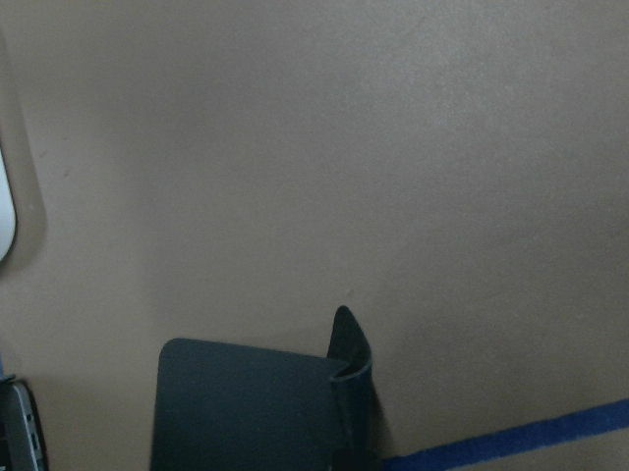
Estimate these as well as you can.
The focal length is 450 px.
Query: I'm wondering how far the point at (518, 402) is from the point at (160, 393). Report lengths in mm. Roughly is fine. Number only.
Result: 162
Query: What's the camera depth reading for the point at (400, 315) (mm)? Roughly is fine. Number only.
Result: 195
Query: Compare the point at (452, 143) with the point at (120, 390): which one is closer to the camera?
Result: point at (452, 143)
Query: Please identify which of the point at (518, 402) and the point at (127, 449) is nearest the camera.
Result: point at (518, 402)
